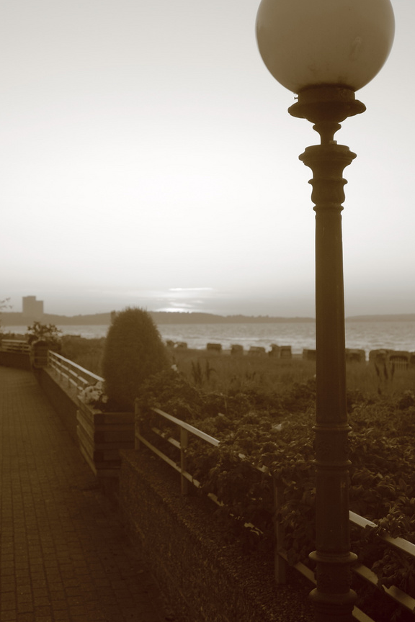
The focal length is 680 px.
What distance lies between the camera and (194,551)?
15.3 feet

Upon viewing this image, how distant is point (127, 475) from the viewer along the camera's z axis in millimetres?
7358

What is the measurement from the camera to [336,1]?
2621mm

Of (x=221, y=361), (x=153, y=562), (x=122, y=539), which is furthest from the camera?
(x=221, y=361)

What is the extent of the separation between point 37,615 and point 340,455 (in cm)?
346

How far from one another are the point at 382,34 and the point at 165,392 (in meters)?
5.30

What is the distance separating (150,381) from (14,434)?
6.60 meters

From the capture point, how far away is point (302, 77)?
274 cm

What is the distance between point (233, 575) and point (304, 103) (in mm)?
2615

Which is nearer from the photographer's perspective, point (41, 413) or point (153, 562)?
point (153, 562)

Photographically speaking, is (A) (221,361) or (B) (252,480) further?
(A) (221,361)

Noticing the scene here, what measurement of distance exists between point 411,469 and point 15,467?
7400mm

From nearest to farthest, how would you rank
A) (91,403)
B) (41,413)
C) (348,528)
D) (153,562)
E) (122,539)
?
(348,528), (153,562), (122,539), (91,403), (41,413)

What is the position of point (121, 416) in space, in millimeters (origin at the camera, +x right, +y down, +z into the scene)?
(-1009, 1238, 7924)

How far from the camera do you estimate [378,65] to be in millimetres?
2778

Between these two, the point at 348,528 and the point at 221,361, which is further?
the point at 221,361

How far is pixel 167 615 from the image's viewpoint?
508cm

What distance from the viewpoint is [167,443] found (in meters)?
6.75

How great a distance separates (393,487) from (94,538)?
13.5 ft

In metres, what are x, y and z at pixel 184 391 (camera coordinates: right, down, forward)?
(-0.27, 0.92, 7.70)

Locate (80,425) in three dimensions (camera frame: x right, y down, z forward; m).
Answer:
(-1.86, 1.69, 9.91)

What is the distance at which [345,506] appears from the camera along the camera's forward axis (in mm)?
2631

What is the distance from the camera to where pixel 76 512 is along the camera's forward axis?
793cm
